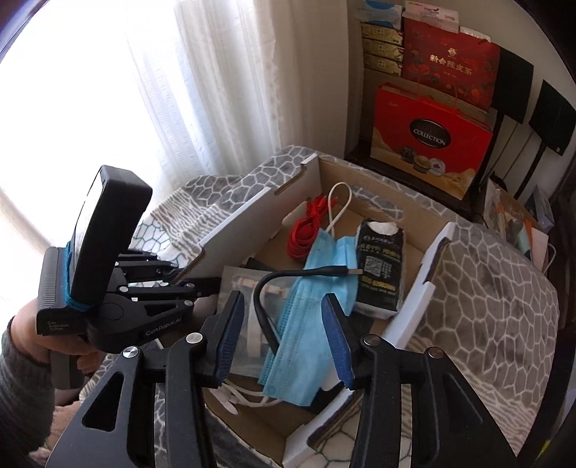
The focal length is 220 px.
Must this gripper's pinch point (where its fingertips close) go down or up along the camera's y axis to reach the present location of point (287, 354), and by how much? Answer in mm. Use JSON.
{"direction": "down", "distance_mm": 47}

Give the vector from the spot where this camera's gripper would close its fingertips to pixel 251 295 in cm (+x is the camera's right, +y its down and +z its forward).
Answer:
(-2.9, 1.5, 6.7)

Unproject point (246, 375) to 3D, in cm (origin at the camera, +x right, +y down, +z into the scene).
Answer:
(-3.1, 11.9, 16.6)

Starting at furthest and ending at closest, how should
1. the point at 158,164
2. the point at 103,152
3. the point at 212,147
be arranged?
1. the point at 212,147
2. the point at 158,164
3. the point at 103,152

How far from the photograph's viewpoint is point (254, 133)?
41.1 cm

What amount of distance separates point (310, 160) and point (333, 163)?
1.05 inches

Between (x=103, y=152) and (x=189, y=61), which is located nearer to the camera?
(x=189, y=61)

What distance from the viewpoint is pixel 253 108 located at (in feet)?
1.164

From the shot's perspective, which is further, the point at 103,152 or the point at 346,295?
the point at 103,152

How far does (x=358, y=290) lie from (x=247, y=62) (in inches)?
14.54

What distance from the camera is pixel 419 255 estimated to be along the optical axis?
21.8 centimetres

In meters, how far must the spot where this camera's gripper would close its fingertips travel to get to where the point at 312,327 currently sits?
0.041

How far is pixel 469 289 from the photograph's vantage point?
18.6 centimetres

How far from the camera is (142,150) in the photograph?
359mm

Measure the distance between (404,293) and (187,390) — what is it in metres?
0.210

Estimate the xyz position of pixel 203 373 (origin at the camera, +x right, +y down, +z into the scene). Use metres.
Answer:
(-0.026, 0.045, 0.060)

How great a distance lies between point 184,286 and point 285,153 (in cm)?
28.3

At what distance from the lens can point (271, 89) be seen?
1.000ft

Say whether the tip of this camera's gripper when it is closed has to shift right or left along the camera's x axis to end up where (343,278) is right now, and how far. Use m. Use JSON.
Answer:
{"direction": "right", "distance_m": 0.050}

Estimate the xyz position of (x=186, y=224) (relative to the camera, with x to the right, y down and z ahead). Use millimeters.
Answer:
(-174, -26, 373)

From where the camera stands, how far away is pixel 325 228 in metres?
0.256

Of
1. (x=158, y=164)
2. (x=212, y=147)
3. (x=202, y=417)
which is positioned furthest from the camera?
(x=212, y=147)

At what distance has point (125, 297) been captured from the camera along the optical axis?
12.5 centimetres

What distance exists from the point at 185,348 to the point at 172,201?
0.415 meters

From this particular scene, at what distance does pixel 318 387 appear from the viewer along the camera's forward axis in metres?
0.134

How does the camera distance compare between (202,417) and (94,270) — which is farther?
(94,270)

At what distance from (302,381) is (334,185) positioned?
199 mm
